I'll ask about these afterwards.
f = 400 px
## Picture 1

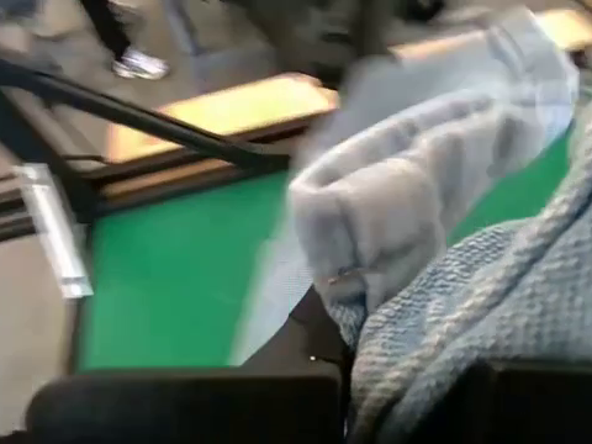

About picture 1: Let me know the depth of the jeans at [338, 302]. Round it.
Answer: About 8cm
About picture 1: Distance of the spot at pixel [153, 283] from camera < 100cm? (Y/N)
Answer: Y
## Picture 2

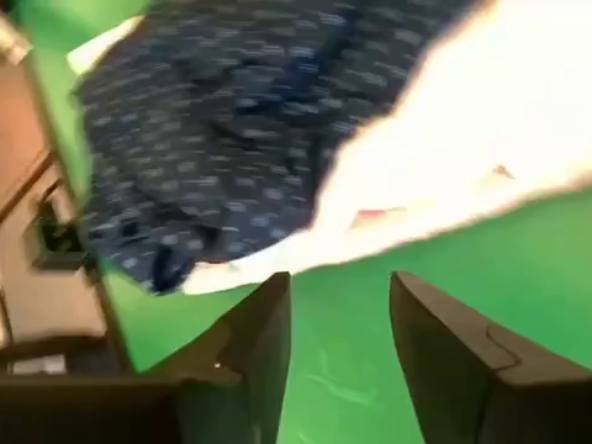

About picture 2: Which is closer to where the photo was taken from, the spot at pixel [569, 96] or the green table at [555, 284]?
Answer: The spot at pixel [569, 96]
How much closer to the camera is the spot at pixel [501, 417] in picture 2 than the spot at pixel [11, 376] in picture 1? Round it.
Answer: 128cm
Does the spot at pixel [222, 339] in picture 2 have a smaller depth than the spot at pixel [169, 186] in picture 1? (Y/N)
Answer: Y
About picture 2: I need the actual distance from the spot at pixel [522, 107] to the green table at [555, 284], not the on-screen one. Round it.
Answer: About 10cm
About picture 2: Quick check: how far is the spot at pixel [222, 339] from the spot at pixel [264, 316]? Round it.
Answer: About 1cm
